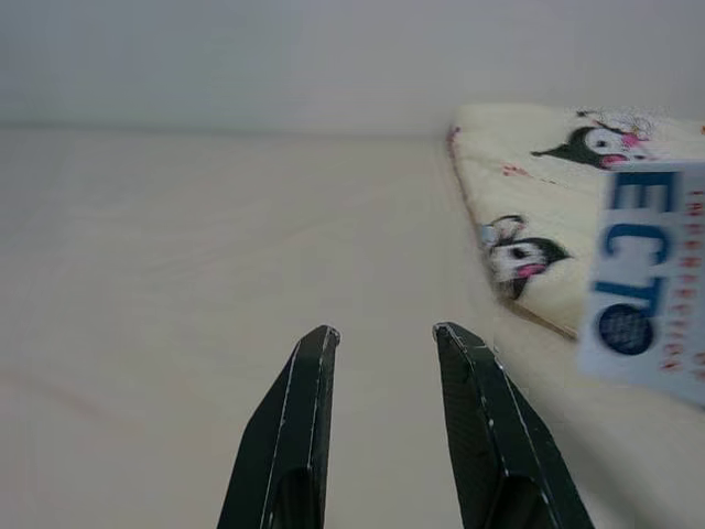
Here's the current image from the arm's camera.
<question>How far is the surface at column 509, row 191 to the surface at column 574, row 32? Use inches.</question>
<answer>15.1</answer>
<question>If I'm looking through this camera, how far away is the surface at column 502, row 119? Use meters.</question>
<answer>0.893</answer>
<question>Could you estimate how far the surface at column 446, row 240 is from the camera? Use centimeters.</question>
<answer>70.1</answer>
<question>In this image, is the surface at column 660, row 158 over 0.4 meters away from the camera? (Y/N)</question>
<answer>Y.</answer>
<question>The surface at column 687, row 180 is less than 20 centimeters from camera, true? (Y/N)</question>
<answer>N.</answer>
